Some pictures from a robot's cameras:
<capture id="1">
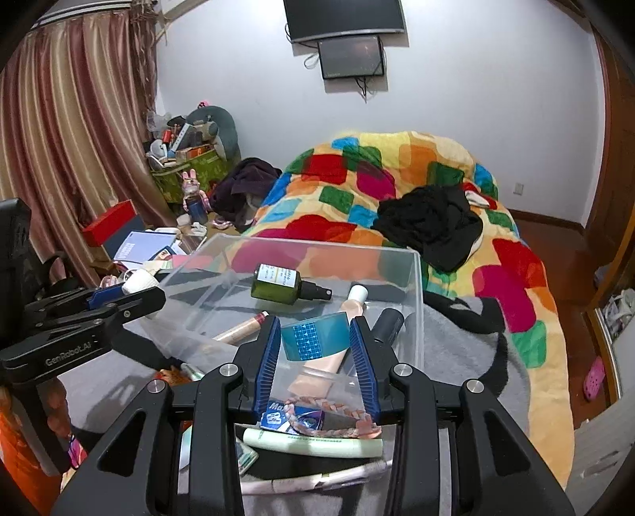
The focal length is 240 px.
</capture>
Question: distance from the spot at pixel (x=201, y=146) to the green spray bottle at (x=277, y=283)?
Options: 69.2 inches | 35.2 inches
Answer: 69.2 inches

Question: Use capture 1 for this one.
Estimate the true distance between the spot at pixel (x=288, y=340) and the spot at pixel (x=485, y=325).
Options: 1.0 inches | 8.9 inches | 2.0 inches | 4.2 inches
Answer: 8.9 inches

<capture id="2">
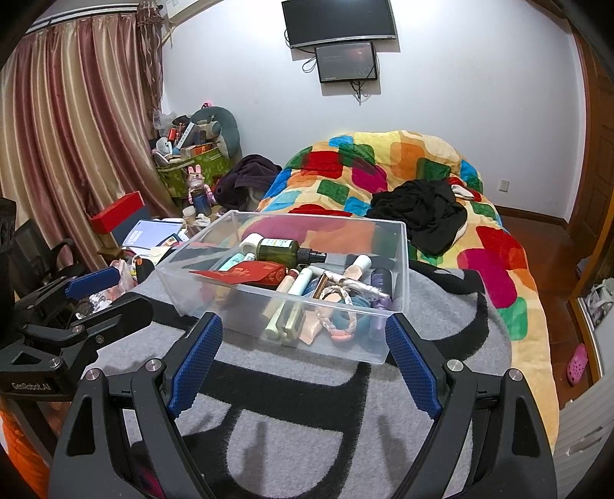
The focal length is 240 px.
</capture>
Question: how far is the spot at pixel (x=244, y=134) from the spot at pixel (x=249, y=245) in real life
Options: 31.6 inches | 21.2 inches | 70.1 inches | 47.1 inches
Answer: 70.1 inches

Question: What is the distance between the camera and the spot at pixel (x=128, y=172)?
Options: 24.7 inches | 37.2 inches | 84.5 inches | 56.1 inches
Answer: 56.1 inches

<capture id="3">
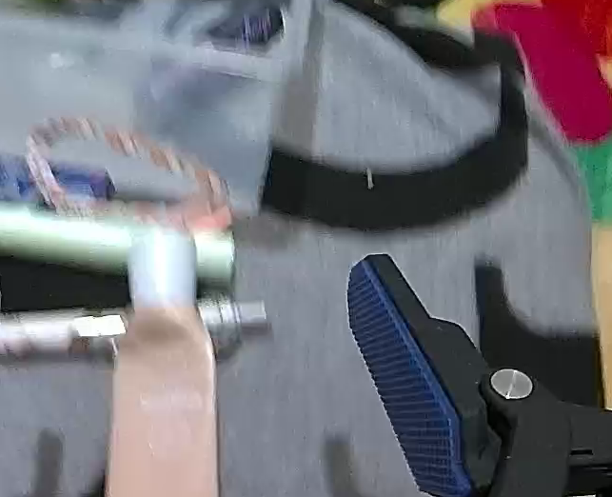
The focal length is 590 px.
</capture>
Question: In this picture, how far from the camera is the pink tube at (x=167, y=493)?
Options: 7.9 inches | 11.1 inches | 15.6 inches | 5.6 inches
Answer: 5.6 inches

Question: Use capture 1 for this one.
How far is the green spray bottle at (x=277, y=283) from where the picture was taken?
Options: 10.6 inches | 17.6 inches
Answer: 10.6 inches

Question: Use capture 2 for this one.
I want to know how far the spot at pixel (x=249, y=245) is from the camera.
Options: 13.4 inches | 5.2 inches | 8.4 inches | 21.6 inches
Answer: 13.4 inches

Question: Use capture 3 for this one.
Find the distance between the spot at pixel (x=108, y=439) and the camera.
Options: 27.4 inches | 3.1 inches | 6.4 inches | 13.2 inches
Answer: 6.4 inches

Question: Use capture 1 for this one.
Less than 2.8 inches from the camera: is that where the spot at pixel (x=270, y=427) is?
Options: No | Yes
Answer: No

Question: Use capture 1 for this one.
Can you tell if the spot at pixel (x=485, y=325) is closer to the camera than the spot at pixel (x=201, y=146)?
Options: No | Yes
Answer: Yes

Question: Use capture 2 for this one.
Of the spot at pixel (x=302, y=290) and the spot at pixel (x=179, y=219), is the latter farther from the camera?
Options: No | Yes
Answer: Yes

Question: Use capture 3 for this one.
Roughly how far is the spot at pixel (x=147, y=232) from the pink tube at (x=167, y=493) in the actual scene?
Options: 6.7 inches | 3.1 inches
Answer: 3.1 inches

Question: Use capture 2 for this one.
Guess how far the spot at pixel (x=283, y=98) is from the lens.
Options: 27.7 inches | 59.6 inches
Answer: 59.6 inches

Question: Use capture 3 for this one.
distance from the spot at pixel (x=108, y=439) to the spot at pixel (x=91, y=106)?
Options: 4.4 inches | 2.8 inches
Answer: 4.4 inches

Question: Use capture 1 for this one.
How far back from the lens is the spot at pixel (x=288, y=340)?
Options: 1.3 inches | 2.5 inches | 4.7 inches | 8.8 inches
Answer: 4.7 inches

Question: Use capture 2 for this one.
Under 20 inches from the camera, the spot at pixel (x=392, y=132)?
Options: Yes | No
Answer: No

